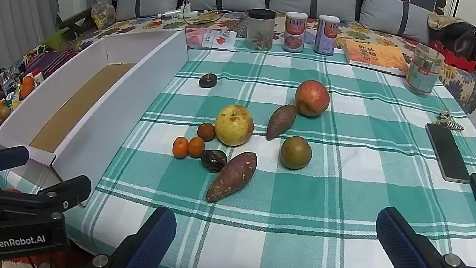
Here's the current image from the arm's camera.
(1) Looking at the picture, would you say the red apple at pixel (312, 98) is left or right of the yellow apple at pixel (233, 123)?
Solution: Right
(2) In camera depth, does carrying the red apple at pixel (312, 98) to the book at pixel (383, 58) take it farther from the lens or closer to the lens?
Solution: Farther
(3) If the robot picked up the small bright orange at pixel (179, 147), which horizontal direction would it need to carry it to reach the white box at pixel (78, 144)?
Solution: Left
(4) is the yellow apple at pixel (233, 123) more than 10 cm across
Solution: No
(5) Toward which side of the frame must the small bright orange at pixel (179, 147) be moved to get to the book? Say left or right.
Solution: Right
